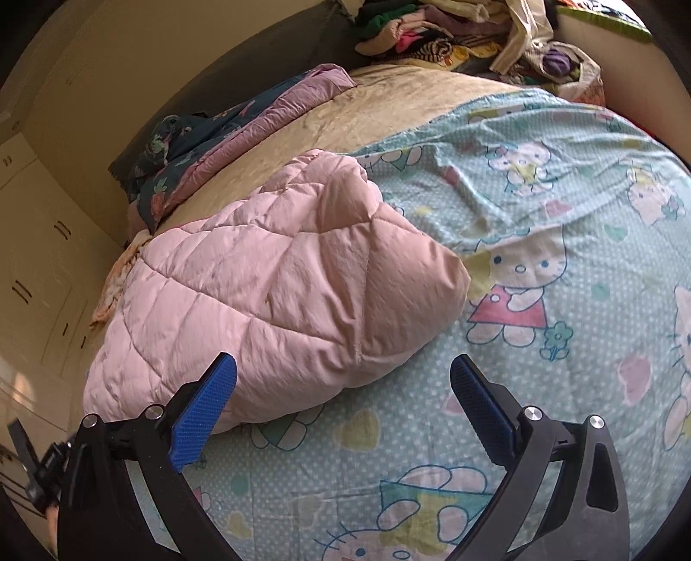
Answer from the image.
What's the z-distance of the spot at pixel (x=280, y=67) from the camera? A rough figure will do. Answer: That's 1242 mm.
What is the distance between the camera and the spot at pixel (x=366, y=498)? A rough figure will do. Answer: The depth is 124 mm.
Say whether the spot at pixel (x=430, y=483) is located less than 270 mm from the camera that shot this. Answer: yes
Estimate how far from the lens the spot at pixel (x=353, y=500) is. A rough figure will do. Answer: 126 mm, roughly.
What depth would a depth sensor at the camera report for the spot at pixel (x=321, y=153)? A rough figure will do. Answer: I'd estimate 297 mm.
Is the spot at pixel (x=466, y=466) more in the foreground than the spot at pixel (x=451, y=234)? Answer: yes
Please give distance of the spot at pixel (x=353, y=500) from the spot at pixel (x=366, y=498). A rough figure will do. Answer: About 10 mm apart.
